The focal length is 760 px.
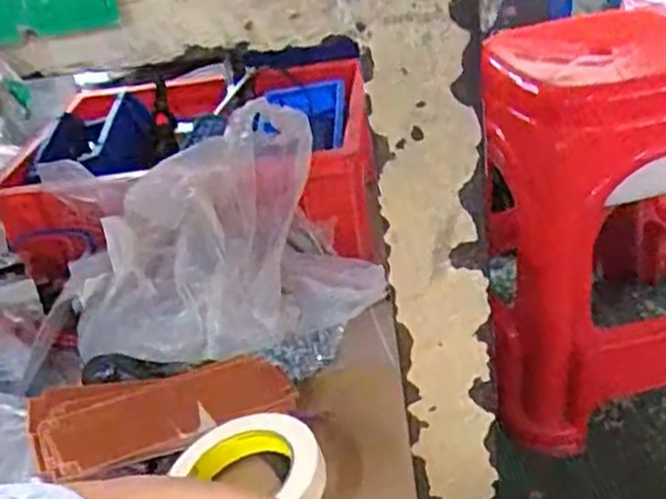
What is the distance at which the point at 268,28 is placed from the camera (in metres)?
0.257

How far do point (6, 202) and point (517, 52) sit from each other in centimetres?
66.3

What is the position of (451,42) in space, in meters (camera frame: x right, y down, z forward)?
(0.038, -0.067, 0.246)

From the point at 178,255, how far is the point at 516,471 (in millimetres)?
584

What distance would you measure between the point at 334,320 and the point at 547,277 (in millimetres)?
373

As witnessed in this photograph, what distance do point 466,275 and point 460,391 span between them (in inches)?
2.31

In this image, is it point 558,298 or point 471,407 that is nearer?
point 471,407

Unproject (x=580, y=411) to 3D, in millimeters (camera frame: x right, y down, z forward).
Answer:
(332, 217, 997)

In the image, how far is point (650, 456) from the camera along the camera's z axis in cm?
99.5

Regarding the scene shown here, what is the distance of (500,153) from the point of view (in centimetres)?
97.7

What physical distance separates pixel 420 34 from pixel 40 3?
0.122 meters

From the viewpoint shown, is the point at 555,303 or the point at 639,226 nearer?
the point at 555,303

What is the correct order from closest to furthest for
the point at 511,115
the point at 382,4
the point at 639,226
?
the point at 382,4 → the point at 511,115 → the point at 639,226

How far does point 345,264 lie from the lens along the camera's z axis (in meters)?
0.712

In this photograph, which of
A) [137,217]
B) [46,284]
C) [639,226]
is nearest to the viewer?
[137,217]

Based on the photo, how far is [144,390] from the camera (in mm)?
593

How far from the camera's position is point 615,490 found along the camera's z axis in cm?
98.2

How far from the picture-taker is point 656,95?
2.809 ft

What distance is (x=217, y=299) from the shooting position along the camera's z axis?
65.1cm

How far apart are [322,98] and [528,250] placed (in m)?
0.321

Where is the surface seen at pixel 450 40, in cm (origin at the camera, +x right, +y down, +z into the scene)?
(3.8, -6.8, 24.6)

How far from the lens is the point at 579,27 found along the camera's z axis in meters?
1.067
